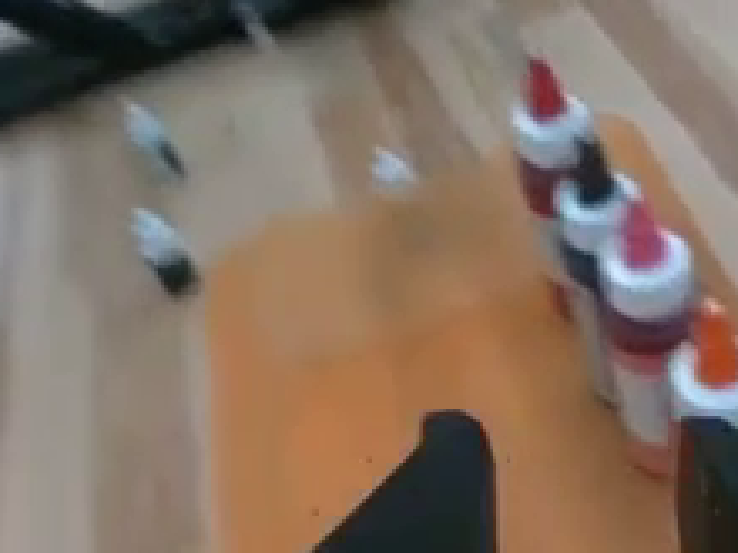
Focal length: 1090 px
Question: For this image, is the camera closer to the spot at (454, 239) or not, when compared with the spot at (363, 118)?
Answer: Yep.

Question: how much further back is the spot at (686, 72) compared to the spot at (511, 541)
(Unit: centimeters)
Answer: 17.7 centimetres.

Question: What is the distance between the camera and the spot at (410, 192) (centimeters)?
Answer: 56.0 centimetres.

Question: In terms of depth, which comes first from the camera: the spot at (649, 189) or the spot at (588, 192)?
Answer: The spot at (588, 192).

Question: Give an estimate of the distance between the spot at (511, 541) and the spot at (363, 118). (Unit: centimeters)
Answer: 30.4 centimetres.

